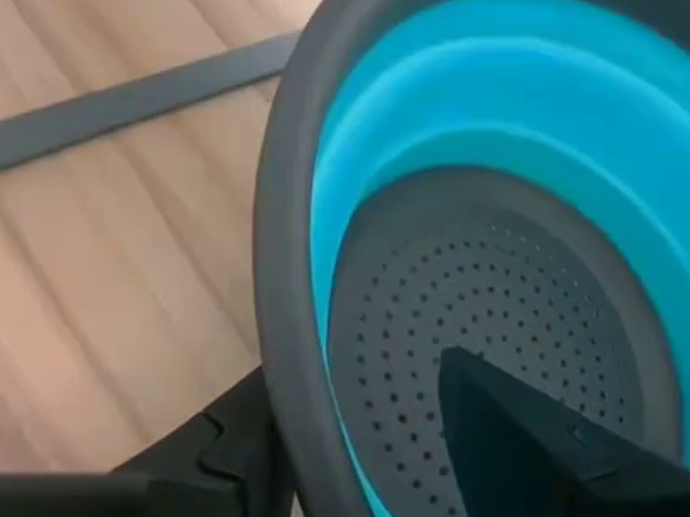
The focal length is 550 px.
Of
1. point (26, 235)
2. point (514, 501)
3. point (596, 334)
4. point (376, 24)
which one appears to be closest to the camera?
point (514, 501)

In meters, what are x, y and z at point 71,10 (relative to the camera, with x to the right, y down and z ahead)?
(-0.094, -0.085, 0.186)

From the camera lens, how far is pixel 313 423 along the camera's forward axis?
0.234ft

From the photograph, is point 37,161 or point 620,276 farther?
point 620,276

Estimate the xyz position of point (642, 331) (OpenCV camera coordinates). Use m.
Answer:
(0.096, 0.024, 0.176)

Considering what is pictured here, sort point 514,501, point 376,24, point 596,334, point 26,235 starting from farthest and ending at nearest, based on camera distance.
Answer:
point 596,334 > point 26,235 > point 376,24 > point 514,501

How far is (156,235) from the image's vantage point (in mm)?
163

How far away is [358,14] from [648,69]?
0.101 metres

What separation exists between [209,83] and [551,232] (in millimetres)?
127

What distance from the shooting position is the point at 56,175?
16.0 centimetres

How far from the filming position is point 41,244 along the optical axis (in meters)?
0.150

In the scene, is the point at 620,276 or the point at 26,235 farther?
the point at 620,276

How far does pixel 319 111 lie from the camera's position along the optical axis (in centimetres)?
9.2

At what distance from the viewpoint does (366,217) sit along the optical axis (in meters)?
0.160

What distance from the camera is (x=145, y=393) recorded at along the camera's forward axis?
0.468ft

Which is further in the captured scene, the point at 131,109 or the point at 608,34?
the point at 131,109

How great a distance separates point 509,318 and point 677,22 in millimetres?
93

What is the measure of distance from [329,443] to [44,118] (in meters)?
0.146

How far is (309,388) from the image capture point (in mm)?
73

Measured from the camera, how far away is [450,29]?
140 millimetres

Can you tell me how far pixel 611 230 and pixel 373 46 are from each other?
0.107 metres

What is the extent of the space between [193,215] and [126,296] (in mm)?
33

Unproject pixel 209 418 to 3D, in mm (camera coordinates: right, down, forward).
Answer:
(-18, 21, 71)
